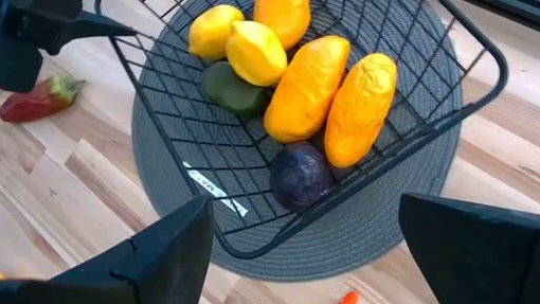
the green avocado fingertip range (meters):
0.264
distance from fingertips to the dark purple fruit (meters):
0.202
